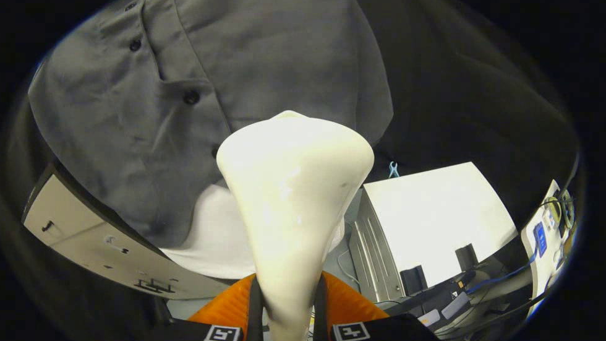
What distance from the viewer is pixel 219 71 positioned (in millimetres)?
176

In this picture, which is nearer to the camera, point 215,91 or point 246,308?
point 246,308

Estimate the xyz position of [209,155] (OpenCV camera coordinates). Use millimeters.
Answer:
(-116, -24, 232)

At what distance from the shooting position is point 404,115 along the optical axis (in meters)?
1.01

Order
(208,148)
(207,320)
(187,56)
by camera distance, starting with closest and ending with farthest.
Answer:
(207,320)
(187,56)
(208,148)

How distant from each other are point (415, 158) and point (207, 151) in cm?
122.5

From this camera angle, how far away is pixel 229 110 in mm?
210

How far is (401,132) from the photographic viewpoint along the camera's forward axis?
43.26 inches

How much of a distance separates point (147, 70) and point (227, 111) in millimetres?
132

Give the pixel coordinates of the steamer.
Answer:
[292,211]

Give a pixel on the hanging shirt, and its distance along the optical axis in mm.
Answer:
[208,87], 183 mm

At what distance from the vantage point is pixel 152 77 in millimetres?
159

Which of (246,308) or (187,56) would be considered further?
(187,56)

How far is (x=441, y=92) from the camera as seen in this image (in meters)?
0.74

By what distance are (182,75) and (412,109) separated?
112.1 cm

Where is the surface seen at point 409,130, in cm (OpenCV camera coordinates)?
(63.6, -28.9, 105.0)

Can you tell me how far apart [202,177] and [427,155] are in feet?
3.93

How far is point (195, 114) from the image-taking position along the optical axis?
0.20m

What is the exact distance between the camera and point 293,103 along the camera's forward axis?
8.86 inches
